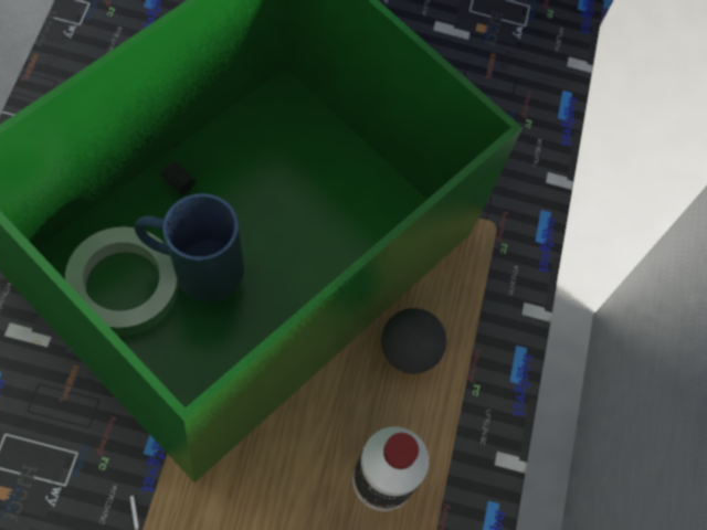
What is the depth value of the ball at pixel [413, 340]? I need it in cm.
98.7 cm.

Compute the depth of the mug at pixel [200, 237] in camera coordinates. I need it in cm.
103.3 cm.

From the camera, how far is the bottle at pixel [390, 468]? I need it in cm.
88.9 cm.

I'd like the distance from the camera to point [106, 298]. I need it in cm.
103.6 cm.

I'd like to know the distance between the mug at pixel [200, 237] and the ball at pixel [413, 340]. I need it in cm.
24.2 cm.

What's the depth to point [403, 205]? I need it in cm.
111.7 cm.

